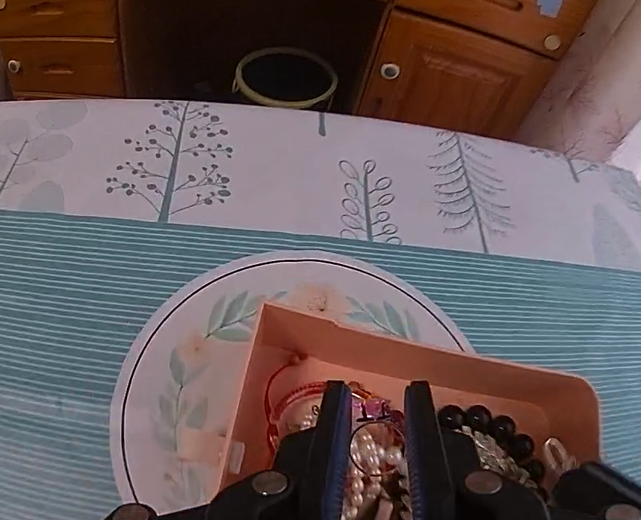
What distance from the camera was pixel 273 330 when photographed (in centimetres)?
21.8

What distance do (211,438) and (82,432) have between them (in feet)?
0.226

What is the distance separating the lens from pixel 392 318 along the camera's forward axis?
0.857 ft

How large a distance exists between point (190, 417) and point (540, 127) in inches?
32.96

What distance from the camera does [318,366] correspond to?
0.775 feet

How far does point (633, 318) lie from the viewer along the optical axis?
290mm

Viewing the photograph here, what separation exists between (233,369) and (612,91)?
0.693m

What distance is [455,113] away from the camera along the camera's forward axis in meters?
0.874

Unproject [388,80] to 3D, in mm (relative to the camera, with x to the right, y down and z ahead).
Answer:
(123, -346, 829)

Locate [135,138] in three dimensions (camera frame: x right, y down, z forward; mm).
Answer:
(-134, -86, 303)

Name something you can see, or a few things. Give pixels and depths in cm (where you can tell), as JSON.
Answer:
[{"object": "pink box", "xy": [430, 364], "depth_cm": 21.6}, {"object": "pink stone", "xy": [374, 412], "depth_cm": 21.4}, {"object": "tablecloth", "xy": [19, 338], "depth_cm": 21.7}, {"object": "red cord bracelet", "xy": [288, 390]}]

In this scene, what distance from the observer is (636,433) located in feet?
0.785

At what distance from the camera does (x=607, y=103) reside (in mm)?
598

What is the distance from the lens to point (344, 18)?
2.445 ft

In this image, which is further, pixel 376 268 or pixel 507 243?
pixel 507 243

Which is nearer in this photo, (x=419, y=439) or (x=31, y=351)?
(x=419, y=439)

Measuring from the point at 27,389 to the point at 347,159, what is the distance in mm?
254

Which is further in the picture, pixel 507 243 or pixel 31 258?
pixel 507 243
